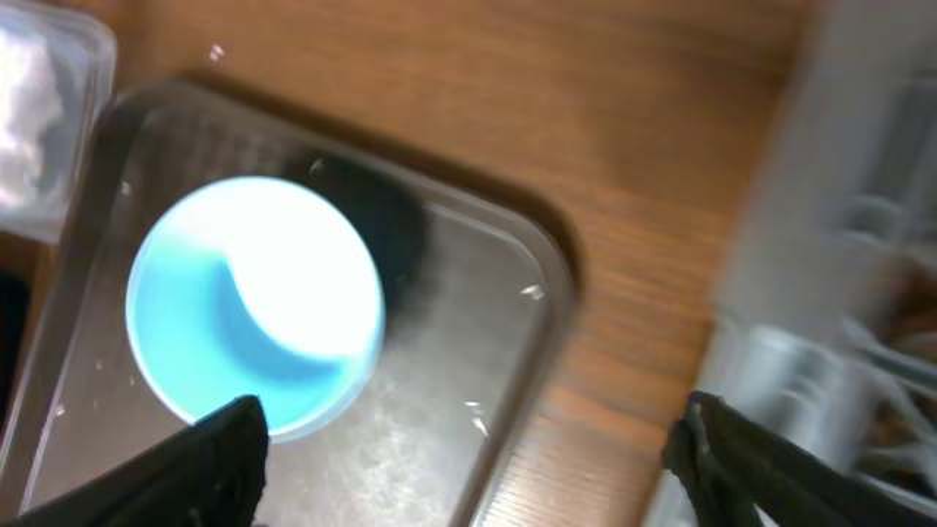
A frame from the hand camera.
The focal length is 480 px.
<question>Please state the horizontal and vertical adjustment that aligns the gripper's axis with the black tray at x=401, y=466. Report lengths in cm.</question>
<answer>Left 3.6 centimetres, then down 14.3 centimetres.</answer>
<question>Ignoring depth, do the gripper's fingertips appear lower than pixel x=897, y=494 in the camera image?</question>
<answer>No.</answer>
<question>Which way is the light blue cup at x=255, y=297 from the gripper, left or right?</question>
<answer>Left.</answer>
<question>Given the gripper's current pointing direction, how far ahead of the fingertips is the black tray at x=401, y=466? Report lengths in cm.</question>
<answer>Approximately 12.1 centimetres.</answer>
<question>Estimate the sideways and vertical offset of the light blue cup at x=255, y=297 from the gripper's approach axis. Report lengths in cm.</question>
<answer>Left 11.9 centimetres, then down 5.9 centimetres.</answer>
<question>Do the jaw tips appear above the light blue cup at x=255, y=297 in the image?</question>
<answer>No.</answer>
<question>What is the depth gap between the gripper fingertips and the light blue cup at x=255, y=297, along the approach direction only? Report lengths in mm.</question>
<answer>Approximately 163 millimetres.</answer>
